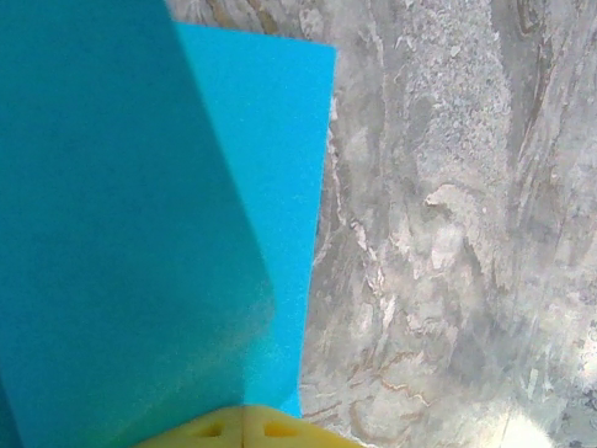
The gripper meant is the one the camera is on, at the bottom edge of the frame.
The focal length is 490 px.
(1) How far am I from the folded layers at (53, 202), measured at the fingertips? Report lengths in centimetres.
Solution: 5.9 centimeters
